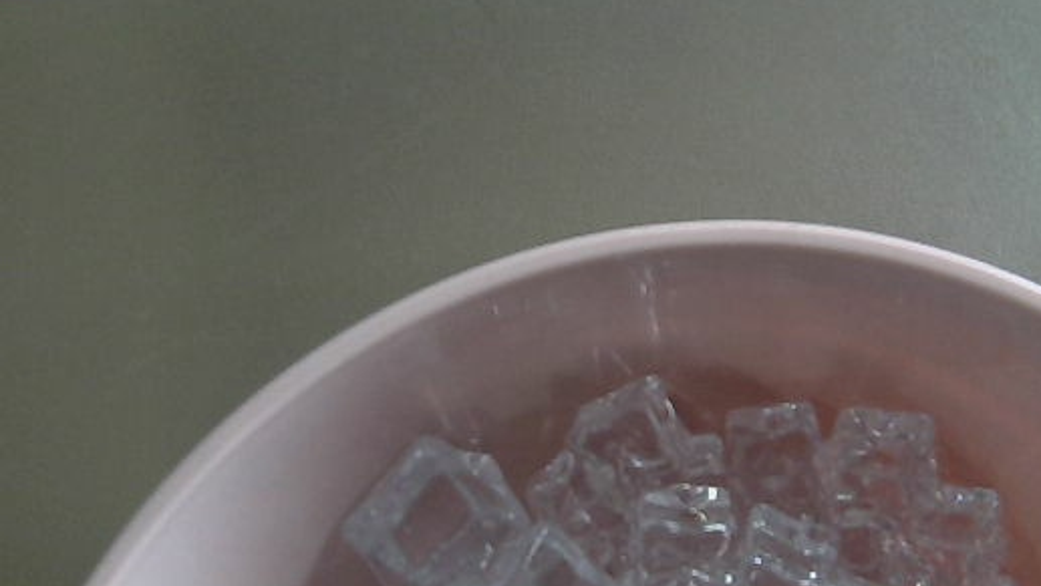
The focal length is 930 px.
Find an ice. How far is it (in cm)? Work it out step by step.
Position in the image: (431, 528)
Edges: (384, 583), (492, 459)
Apparent size = sqrt((492 - 384)^2 + (583 - 459)^2) = 164 px
Physical size ≈ 3.2 cm
Distance from the camera = focal length * physical size / apparent size = 930 * 3.2 / 164 = 18.1 cm
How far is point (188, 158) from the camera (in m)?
0.228
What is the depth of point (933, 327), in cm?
14.7
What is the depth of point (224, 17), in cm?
23.0
